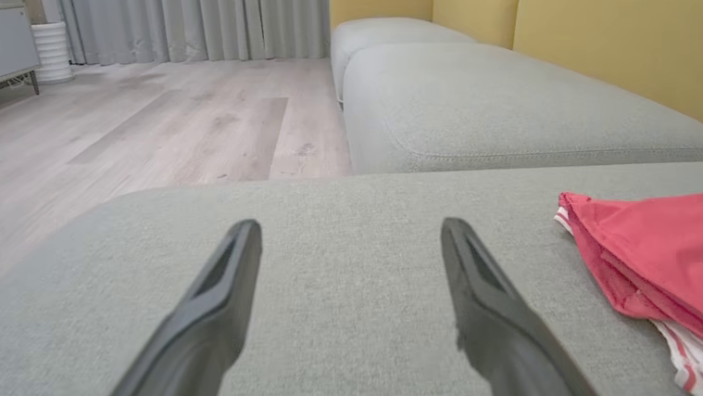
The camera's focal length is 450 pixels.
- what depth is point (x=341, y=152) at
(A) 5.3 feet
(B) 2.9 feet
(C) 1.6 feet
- (A)
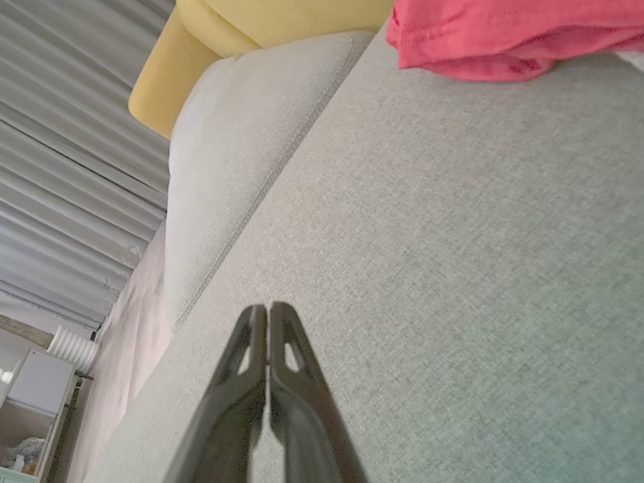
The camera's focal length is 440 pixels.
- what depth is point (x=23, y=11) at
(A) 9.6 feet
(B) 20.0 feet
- (A)
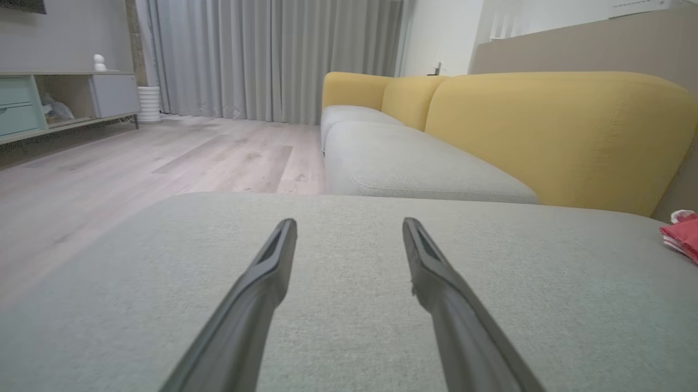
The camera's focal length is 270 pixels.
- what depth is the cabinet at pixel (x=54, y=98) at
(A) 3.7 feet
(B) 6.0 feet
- (B)
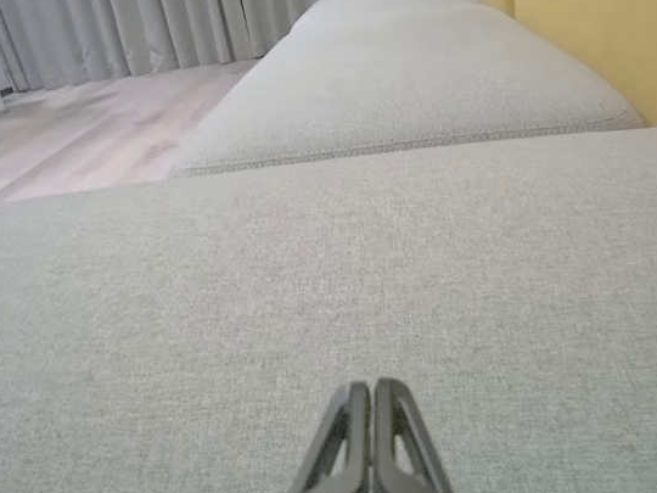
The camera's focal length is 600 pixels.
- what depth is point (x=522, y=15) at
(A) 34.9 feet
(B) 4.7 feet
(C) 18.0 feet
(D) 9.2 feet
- (B)
